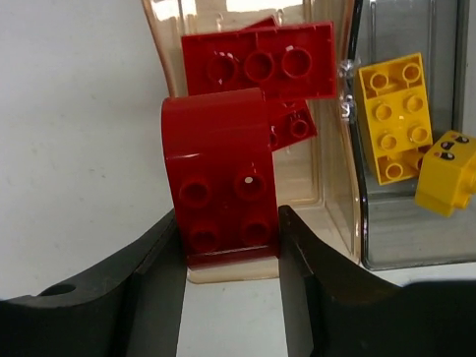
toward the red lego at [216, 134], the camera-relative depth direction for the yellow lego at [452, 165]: closer
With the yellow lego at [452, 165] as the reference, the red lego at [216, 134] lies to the left in the picture.
